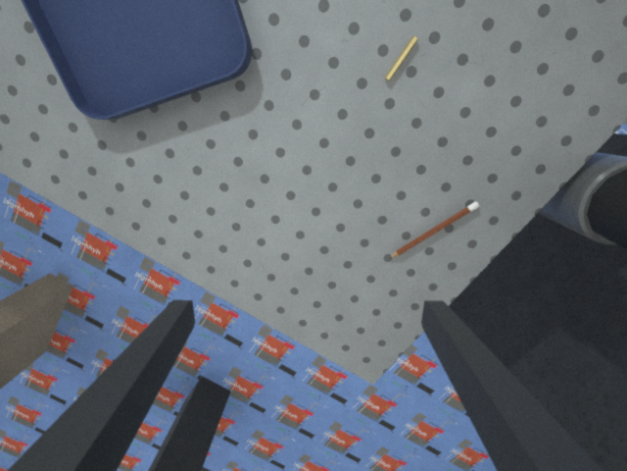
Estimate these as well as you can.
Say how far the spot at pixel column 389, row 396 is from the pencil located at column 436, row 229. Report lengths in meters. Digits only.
1.43

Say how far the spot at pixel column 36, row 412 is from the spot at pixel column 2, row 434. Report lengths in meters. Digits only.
0.31

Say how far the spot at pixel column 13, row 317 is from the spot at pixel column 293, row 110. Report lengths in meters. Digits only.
1.43

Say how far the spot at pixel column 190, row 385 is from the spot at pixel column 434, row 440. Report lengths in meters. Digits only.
1.24

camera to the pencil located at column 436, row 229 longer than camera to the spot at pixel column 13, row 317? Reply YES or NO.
NO

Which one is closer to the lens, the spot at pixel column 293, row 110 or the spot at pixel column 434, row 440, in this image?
spot at pixel column 293, row 110

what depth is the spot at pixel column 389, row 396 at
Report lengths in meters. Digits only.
1.55

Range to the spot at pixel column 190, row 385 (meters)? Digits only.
1.60

